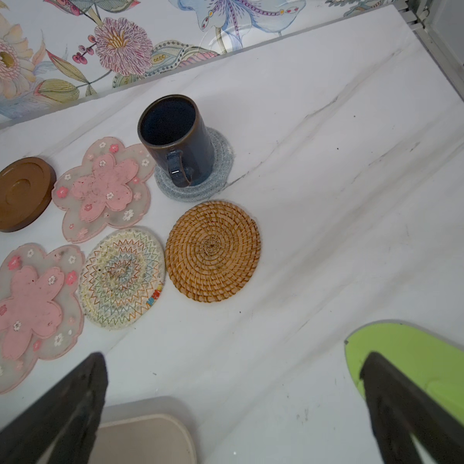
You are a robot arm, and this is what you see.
what move, relative to the hand itself, reaches the green spatula near (433, 369)
[cm] Use signs: + is right and up and forward.
Answer:
16.0, -10.2, 6.8
what move, relative to the hand itself, reaches the grey-blue coaster near (223, 161)
[cm] Positive means right and up and forward.
Answer:
-0.7, 0.2, 25.9
For alignment with the tan woven coaster near (213, 250), what lateral step should the arm take in cm? Use signs: + is right.
Answer:
-1.7
